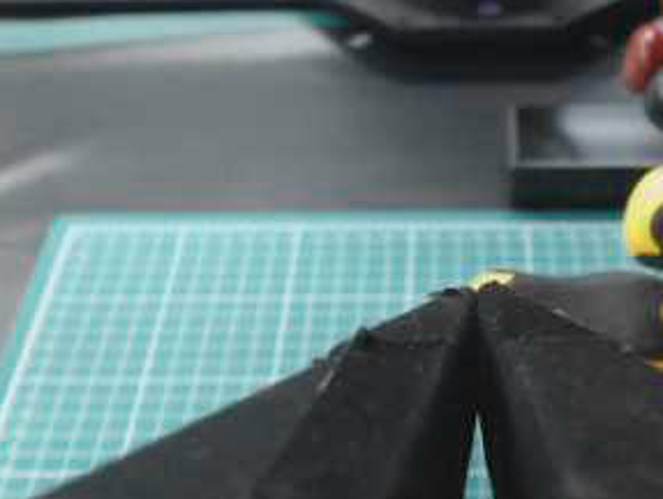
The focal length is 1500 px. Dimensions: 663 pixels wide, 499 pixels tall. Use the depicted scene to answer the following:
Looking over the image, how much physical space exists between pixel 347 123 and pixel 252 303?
0.446 feet

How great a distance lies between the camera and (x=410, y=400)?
112 millimetres

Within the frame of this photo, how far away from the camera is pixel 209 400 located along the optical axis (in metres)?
0.561

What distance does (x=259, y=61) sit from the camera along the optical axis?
0.757 m

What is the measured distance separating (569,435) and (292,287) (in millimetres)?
511

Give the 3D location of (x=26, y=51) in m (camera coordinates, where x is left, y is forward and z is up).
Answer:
(0.154, 0.778, 0.100)

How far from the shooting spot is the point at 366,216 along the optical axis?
0.647 meters

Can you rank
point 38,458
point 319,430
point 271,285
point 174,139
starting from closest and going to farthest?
point 319,430 < point 38,458 < point 271,285 < point 174,139

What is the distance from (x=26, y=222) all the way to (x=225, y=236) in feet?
0.289

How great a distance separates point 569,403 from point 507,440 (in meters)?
0.019

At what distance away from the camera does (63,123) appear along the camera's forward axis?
721 mm

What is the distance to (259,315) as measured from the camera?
59.9cm

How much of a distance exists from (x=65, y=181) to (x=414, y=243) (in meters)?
0.164

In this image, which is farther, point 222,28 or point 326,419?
point 222,28

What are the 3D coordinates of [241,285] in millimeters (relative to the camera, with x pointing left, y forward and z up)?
(36, 614, -15)

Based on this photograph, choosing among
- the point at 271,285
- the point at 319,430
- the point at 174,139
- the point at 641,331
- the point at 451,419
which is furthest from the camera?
the point at 174,139

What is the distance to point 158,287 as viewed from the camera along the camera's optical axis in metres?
0.618

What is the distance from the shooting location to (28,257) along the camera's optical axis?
2.099 feet

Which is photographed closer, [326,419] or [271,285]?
[326,419]

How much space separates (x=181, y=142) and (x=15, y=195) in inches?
3.12

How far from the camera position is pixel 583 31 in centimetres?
74.5

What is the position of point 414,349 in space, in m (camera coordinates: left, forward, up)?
(-0.007, 0.126, -0.008)
